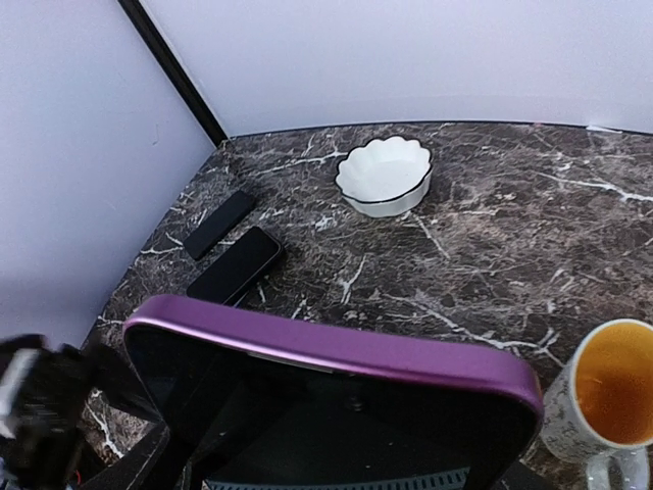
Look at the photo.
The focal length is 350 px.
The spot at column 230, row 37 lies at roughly 23.7 inches from the camera.
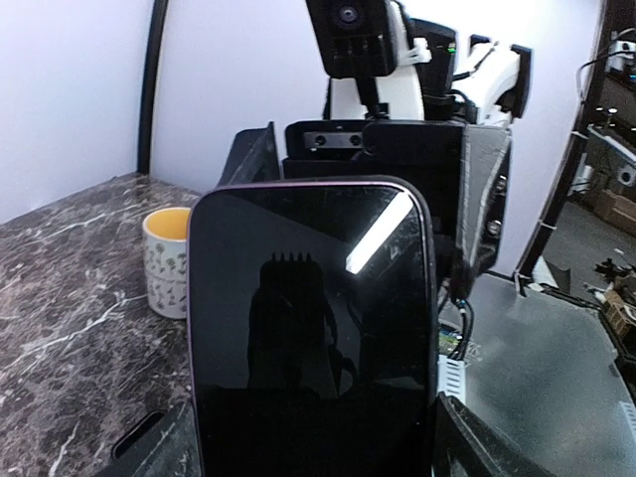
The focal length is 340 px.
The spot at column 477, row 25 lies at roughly 20.1 inches from the camera.
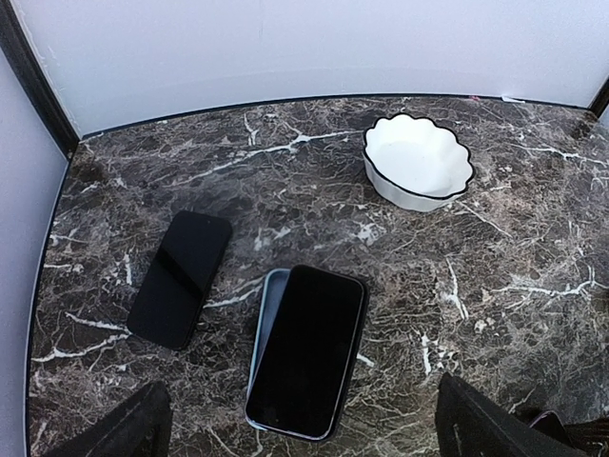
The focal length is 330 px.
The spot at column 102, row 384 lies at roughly 10.1 inches from the camera.
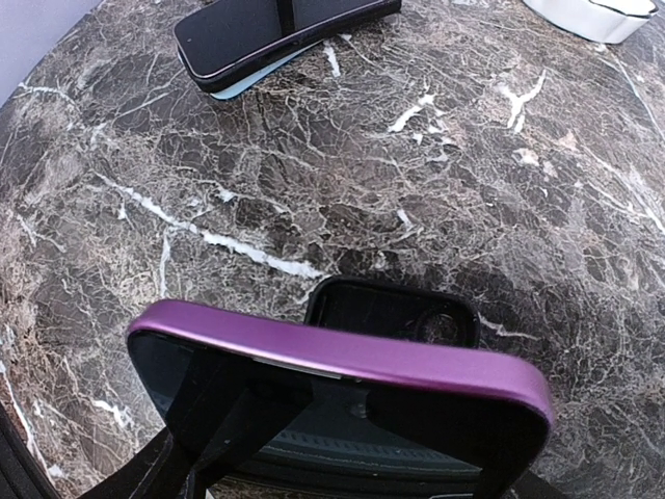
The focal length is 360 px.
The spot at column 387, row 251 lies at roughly 6.6 inches from the camera.
